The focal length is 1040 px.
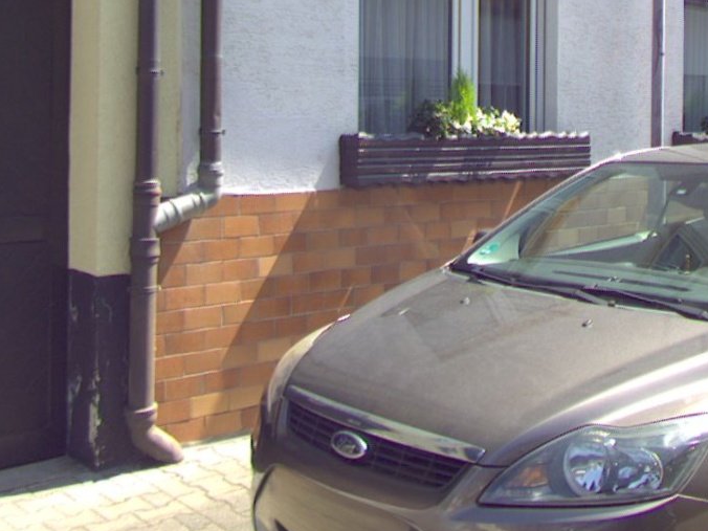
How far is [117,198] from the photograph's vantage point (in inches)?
182

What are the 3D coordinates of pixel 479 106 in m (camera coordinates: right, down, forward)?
(0.72, -0.87, 5.86)

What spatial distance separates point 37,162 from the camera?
465 cm

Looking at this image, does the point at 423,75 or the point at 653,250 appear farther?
the point at 423,75

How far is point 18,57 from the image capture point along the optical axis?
4537 mm

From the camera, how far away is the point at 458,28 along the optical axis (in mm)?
5993

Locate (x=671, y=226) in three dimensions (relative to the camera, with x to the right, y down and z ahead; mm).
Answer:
(1538, -181, 4997)

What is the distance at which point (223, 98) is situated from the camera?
4737 millimetres

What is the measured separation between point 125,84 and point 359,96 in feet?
4.65

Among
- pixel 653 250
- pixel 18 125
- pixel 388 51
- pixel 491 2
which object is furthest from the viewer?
pixel 491 2

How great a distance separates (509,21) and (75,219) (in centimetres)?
321

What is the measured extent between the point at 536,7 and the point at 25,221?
11.2 ft

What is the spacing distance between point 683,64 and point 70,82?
4.99m

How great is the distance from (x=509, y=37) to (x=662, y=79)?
1.04m

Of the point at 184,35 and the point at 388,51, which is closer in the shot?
the point at 184,35

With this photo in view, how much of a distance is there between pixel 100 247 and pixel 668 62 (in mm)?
4304

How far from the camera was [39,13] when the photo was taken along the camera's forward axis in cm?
454

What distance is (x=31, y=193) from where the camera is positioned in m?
4.62

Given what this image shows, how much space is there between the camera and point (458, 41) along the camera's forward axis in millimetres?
6005

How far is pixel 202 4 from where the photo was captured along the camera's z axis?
15.5 ft

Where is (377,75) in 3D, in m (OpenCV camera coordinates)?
(0.14, -1.06, 5.94)

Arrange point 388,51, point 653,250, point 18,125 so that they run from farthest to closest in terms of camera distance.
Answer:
1. point 388,51
2. point 653,250
3. point 18,125

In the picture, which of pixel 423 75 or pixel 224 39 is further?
pixel 423 75
